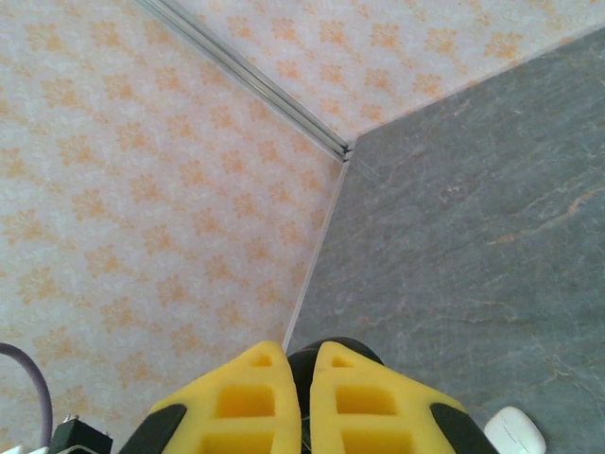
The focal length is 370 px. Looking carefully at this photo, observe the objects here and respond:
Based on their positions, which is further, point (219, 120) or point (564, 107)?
point (219, 120)

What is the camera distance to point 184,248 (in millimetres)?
689

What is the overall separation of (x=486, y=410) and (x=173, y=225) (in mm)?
561

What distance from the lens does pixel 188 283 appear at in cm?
68.5

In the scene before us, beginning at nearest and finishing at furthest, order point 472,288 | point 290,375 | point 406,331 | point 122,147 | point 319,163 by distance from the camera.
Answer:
1. point 290,375
2. point 472,288
3. point 406,331
4. point 122,147
5. point 319,163

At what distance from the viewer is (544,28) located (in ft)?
1.75

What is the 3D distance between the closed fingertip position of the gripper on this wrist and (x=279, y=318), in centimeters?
71.7

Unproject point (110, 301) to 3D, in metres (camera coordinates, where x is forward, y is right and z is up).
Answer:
(0.604, -0.323, -0.127)

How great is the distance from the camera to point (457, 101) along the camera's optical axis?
653mm

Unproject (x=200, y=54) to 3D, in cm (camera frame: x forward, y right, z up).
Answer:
(75.8, -21.8, 35.0)

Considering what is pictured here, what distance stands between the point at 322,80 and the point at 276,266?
1.329 ft

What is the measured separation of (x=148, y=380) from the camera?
62.3cm

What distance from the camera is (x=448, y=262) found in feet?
1.64

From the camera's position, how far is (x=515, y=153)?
0.50 meters

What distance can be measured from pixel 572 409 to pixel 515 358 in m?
0.06

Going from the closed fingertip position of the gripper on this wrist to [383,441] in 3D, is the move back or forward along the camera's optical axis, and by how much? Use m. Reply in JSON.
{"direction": "back", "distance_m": 0.035}

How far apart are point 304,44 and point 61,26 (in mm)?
418

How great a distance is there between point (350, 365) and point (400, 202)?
0.58 m

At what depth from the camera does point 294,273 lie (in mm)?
826

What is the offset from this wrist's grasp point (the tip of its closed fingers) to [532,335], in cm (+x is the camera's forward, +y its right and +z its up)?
(28.3, 23.2, -7.9)

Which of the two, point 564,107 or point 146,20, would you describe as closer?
point 564,107

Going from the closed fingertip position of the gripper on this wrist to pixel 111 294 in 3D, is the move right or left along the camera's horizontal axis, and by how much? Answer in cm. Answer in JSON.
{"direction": "left", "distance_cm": 32.3}

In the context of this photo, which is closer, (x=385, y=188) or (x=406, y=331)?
(x=406, y=331)

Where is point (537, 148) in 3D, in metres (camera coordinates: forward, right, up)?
(0.479, 0.303, 0.099)

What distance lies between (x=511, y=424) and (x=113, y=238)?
60.7 centimetres

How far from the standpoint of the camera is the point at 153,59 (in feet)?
2.29

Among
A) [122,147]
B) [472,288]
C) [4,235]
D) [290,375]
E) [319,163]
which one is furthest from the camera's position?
[319,163]
